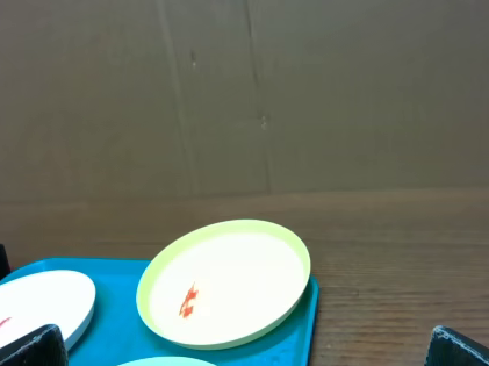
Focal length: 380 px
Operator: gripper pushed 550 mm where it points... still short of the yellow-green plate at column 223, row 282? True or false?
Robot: False
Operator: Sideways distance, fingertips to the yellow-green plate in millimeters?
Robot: left: 24
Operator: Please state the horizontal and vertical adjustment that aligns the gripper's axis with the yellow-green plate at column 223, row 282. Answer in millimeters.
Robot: left: 24, down: 177
